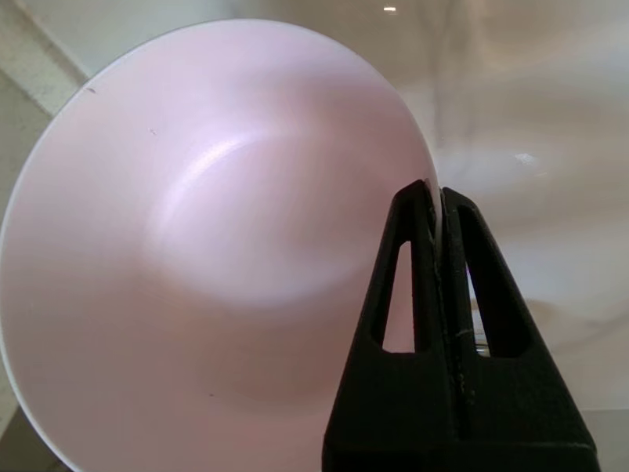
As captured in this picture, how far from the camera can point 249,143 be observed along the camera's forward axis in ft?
0.657

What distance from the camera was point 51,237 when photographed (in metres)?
0.188

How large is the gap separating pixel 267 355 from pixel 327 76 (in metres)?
0.108

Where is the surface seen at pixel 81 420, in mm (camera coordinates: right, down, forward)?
(-72, 58, 172)

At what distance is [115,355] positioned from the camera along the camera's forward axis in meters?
0.192

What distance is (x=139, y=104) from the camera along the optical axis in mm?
187

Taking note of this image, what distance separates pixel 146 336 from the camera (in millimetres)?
202

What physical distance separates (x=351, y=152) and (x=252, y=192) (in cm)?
4.3

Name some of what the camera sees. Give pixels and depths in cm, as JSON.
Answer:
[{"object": "empty pale pink bowl", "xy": [196, 253], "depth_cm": 20.9}]

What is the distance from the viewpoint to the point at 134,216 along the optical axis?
0.671ft

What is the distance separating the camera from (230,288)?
20.8 cm

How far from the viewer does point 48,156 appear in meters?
0.183

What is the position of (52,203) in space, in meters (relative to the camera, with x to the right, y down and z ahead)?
(-0.089, -0.011, 0.188)

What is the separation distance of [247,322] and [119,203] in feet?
0.216

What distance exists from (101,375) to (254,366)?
0.053m
